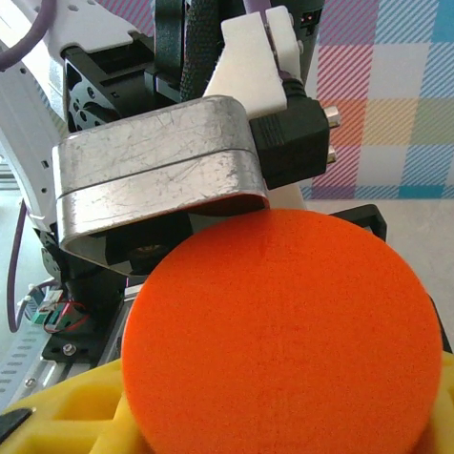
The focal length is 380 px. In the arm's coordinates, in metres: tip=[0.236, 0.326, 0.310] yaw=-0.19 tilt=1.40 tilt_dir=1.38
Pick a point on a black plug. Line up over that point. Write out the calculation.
Black plug: pixel (298, 139)
Going straight down, the gripper lands at: (262, 367)
Offset right in the picture ≈ 0.008 m
Offset up in the picture ≈ 0.019 m
Picture right, in the arm's axes = (cos(yaw), sin(yaw)) = (cos(-0.19), sin(-0.19)) = (0.982, -0.189)
Picture up, in the arm's axes = (-sin(yaw), cos(yaw)) = (0.189, 0.982)
Move = offset right * picture right + offset up * picture up = 0.008 * (0.982, -0.189) + 0.019 * (0.189, 0.982) = (0.011, 0.017) m
Goal = tip + move = (0.236, 0.326) + (0.011, 0.017) = (0.247, 0.343) m
Distance to move = sqrt(0.011^2 + 0.017^2) = 0.02025 m
Already lined up (within 0.02 m)? 0.02025 >= 0.02, so no
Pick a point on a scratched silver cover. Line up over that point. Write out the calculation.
Scratched silver cover: pixel (161, 173)
Going straight down, the gripper lands at: (262, 367)
Offset right in the picture ≈ -0.019 m
Offset up in the picture ≈ 0.007 m
Picture right, in the arm's axes = (cos(yaw), sin(yaw)) = (cos(-0.19), sin(-0.19)) = (0.982, -0.189)
Picture up, in the arm's axes = (-sin(yaw), cos(yaw)) = (0.189, 0.982)
Move = offset right * picture right + offset up * picture up = -0.019 * (0.982, -0.189) + 0.007 * (0.189, 0.982) = (-0.017, 0.010) m
Goal = tip + move = (0.236, 0.326) + (-0.017, 0.010) = (0.219, 0.336) m
Distance to move = sqrt((-0.017)^2 + 0.010^2) = 0.01972 m
Already lined up (within 0.02 m)? 0.01972 < 0.02, so yes
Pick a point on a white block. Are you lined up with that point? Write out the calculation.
White block: pixel (254, 53)
Going straight down, the gripper lands at: (262, 367)
Offset right in the picture ≈ -0.001 m
Offset up in the picture ≈ 0.038 m
Picture right, in the arm's axes = (cos(yaw), sin(yaw)) = (cos(-0.19), sin(-0.19)) = (0.982, -0.189)
Picture up, in the arm's axes = (-sin(yaw), cos(yaw)) = (0.189, 0.982)
Move = offset right * picture right + offset up * picture up = -0.001 * (0.982, -0.189) + 0.038 * (0.189, 0.982) = (0.006, 0.038) m
Goal = tip + move = (0.236, 0.326) + (0.006, 0.038) = (0.242, 0.364) m
Distance to move = sqrt(0.006^2 + 0.038^2) = 0.038 m
Lined up (within 0.02 m)? 0.038 >= 0.02, so no
